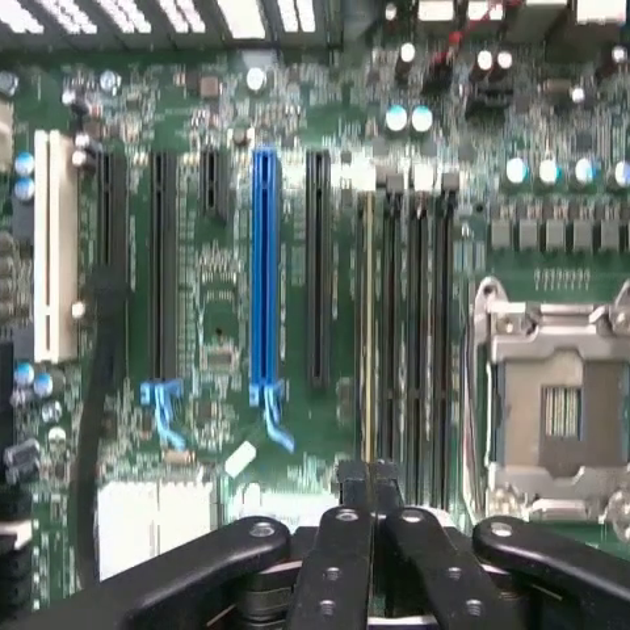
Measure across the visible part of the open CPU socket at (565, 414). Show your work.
True span ≈ 8.5 cm
Opposite edges: (564, 304), (566, 522)
Span in pixels = √((566 − 564)² + (522 − 304)²) = 218 px
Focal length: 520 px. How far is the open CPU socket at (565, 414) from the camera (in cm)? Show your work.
Distance = focal length × true span / span in pixels = 520 × 8.5 / 218 = 20.3 cm
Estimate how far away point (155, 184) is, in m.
0.198
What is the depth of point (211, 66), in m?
0.205
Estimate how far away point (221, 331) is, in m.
0.206
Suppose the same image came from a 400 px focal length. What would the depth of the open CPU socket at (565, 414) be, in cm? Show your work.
Distance = focal length × true span / span in pixels = 400 × 8.5 / 218 = 15.6 cm
